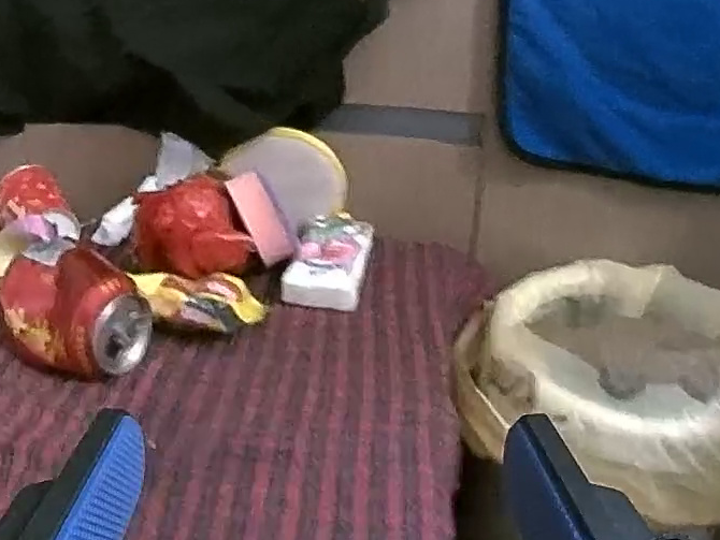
Q: A hand reaching in from which edge of the photo is less likely to knock the crushed red can at (73, 316), left or right?
[1] left
[2] right
A: 2
Q: Suppose the yellow bag at (632, 380) and a cup placed at the exact middle of the image trade positions. Which way does the cup travel, left or right?
[1] right
[2] left
A: 1
Q: Which vertical edge of the frame is not the closest one to the red crumpled ball at (186, 230), left or right?
[1] left
[2] right
A: 2
Q: Pick the item nearer the photo's right edge: the crushed red can at (73, 316) or the yellow snack wrapper at (202, 305)?
[1] the crushed red can
[2] the yellow snack wrapper
A: 2
Q: Viewed from the camera, which direction does the white tissue pack at (328, 262) move if it trades places with the red crumpled ball at (186, 230): right or left?
[1] left
[2] right
A: 1
